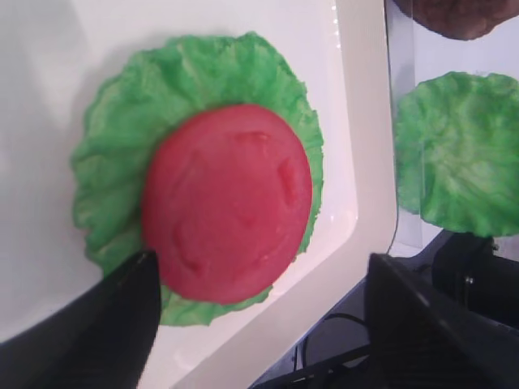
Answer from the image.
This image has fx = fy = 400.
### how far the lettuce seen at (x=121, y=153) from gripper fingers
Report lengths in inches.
2.3 inches

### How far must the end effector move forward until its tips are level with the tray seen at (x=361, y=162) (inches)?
5.8 inches

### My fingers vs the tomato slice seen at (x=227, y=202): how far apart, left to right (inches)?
0.5 inches to the left

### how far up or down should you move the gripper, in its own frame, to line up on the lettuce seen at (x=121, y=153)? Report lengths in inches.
1.2 inches up

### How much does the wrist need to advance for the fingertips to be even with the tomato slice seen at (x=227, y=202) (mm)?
27 millimetres

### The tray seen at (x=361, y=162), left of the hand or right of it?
right

